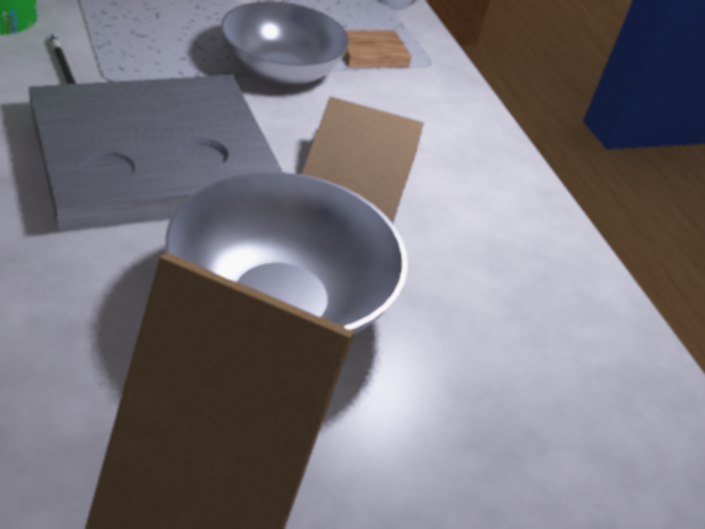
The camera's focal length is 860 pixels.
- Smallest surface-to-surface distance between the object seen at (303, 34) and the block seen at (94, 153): 19mm
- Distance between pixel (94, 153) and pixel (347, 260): 255mm
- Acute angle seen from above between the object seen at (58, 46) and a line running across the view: 65°
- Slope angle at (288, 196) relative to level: 63°
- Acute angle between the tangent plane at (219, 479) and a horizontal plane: 64°
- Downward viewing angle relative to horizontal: 42°
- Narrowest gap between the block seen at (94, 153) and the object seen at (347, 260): 32mm
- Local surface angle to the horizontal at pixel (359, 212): 70°
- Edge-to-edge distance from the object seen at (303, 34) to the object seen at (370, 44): 21mm
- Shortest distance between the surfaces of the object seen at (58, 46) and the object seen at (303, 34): 165mm
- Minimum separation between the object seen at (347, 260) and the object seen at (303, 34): 202mm
